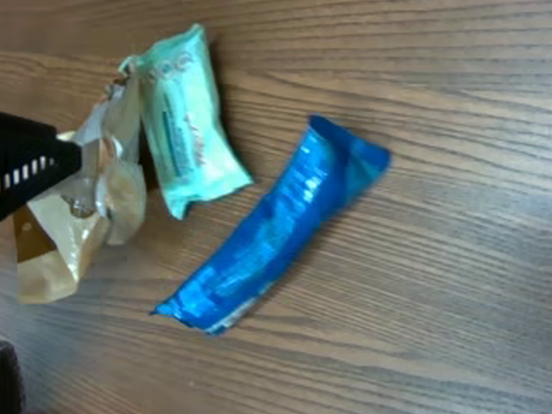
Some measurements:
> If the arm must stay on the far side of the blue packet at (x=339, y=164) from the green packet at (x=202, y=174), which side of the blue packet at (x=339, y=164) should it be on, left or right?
Right.
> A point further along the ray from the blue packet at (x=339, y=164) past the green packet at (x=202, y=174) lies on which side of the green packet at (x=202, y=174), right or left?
Left.
